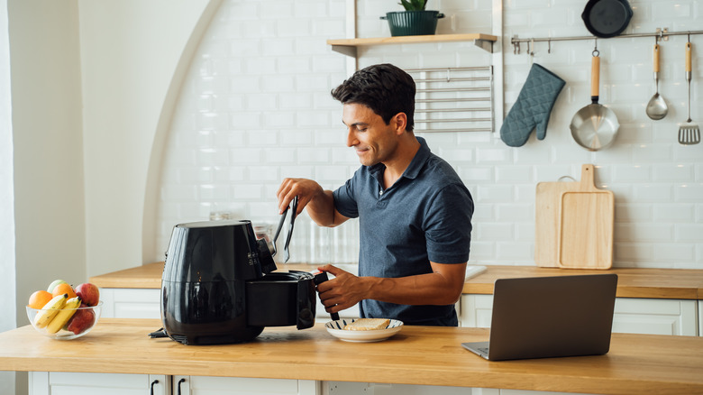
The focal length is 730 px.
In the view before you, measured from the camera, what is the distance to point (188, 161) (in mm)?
4273

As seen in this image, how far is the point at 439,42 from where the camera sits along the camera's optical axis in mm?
3912

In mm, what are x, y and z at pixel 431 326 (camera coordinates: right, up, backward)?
(263, -423, -2414)

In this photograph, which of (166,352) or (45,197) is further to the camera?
(45,197)

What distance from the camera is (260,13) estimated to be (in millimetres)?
4141

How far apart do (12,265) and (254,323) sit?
6.70ft

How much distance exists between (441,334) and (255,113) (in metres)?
2.31

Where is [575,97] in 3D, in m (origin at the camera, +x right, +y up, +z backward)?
(1.15, 0.51, -3.77)

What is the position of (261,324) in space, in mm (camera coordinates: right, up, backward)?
(-258, -365, -2111)

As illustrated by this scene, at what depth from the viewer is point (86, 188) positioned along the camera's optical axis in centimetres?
423

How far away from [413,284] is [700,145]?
2118 millimetres

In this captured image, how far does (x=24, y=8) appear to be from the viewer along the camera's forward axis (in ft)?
12.1

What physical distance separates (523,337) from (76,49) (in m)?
3.25

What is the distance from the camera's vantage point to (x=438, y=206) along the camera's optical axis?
233 centimetres

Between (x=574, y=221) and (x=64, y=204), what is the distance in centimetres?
273

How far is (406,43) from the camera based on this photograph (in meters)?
3.93

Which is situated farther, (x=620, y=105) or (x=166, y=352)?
(x=620, y=105)

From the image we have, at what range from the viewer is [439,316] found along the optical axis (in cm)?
249

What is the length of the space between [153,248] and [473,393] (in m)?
2.87

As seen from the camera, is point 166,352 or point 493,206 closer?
point 166,352

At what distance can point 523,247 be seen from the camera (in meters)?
3.85
